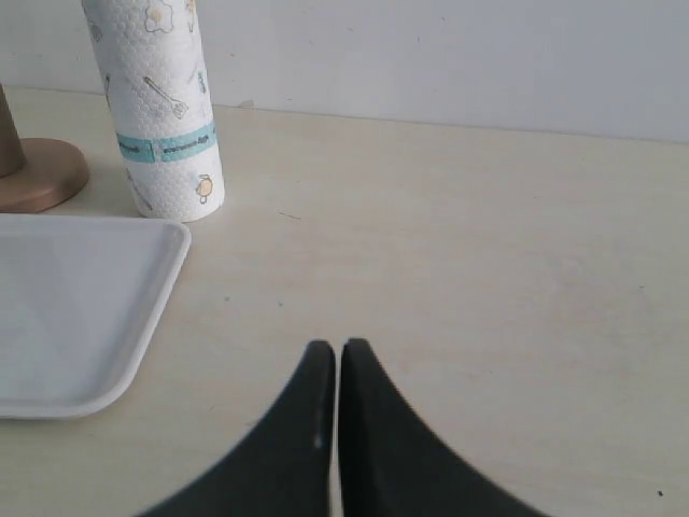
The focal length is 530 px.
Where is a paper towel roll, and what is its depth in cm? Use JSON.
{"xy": [146, 40], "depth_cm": 37.9}
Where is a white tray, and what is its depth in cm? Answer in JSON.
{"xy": [87, 282], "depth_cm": 39.9}
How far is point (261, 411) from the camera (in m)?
0.311
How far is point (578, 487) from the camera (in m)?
0.278
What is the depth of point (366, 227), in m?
0.468
